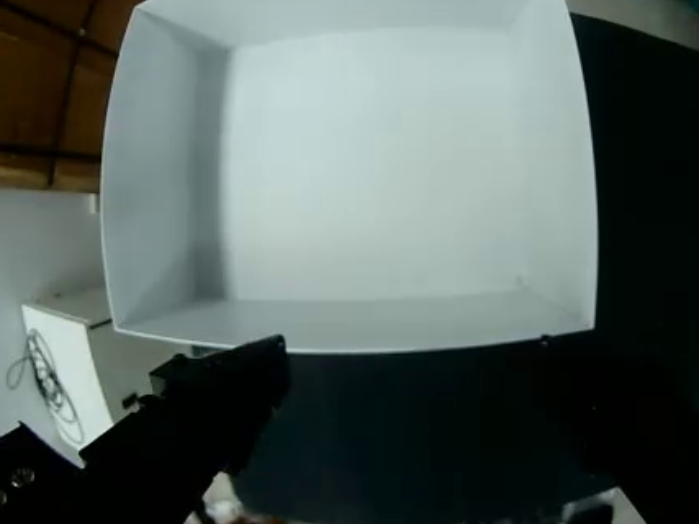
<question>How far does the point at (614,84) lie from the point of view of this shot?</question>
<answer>10.9 inches</answer>
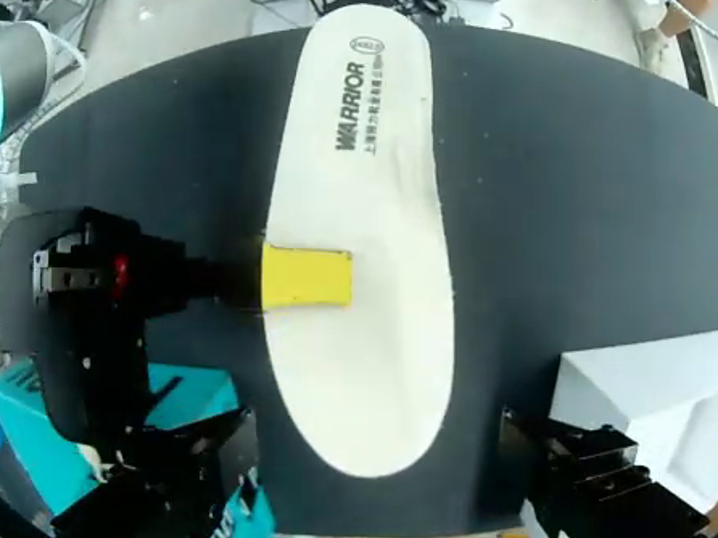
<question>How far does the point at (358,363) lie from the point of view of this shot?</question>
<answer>5.6 inches</answer>
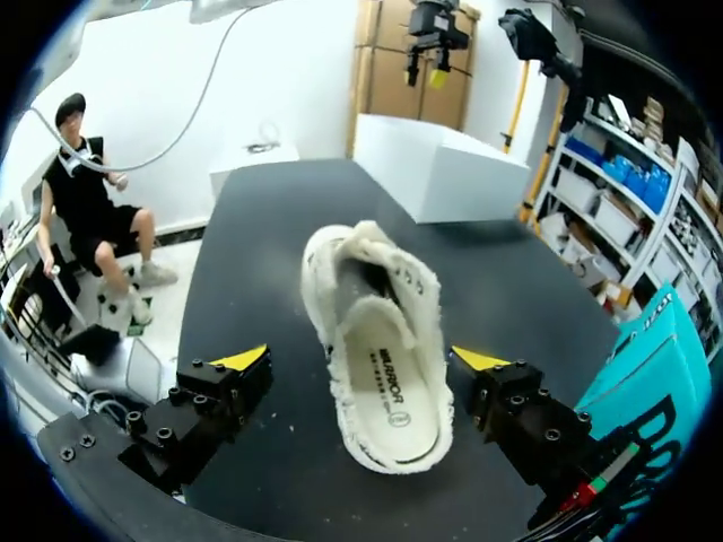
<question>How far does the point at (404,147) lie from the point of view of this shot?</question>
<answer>15.7 inches</answer>
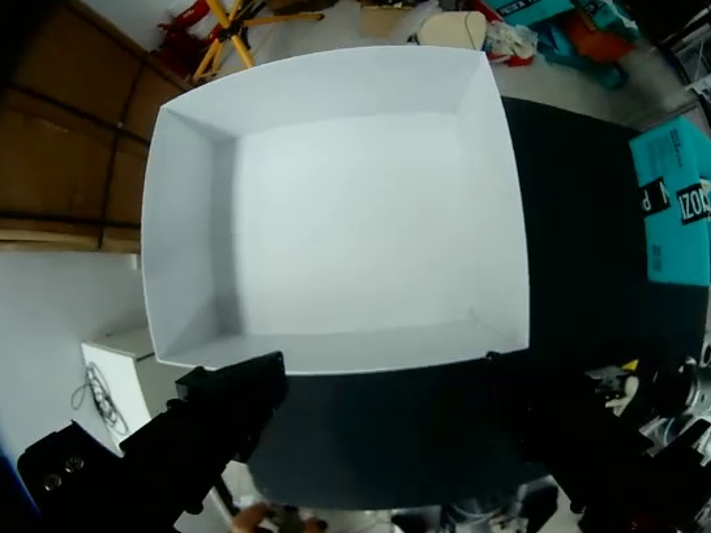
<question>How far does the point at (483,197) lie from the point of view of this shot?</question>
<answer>10.6 inches</answer>
